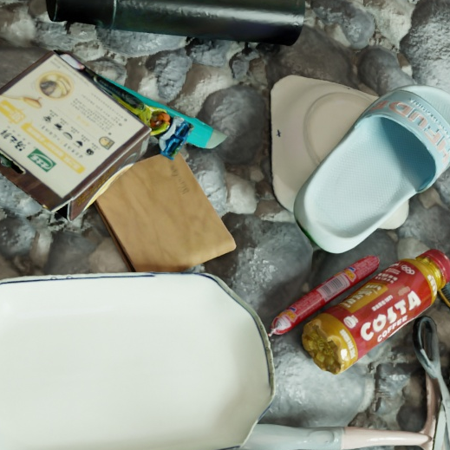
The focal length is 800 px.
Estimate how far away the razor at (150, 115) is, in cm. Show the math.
Edges: (62, 52), (172, 159)
Physical size across the view: about 14.1 cm
Apparent size = sqrt((172 - 62)^2 + (159 - 52)^2) = 153 px
Distance = focal length * physical size / apparent size = 800 * 14.1 / 153 = 73.7 cm
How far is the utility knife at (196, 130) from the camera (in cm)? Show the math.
Edges: (97, 77), (225, 139)
Physical size across the view: about 13.5 cm
Apparent size = sqrt((225 - 97)^2 + (139 - 77)^2) = 142 px
Distance = focal length * physical size / apparent size = 800 * 13.5 / 142 = 76.1 cm
